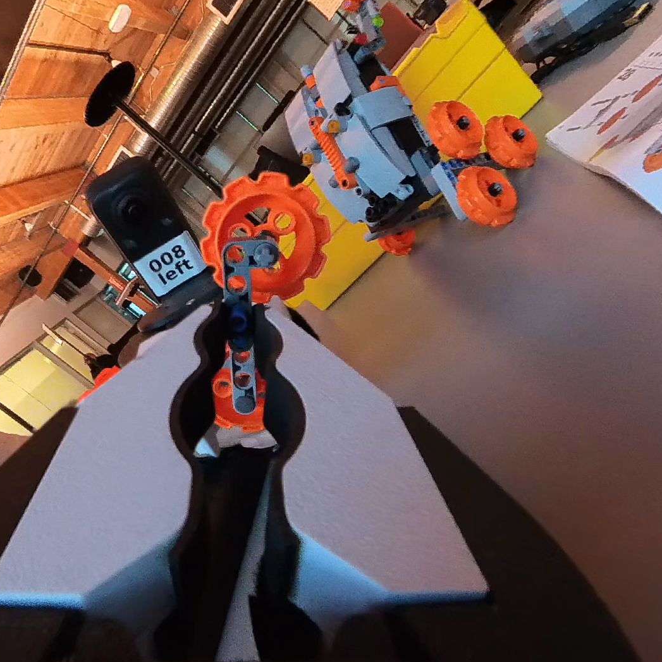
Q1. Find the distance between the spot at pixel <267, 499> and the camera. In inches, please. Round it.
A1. 12 inches

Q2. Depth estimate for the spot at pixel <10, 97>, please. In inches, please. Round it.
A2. 180 inches

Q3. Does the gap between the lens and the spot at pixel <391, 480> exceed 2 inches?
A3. yes

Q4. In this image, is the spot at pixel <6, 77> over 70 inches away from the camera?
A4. yes

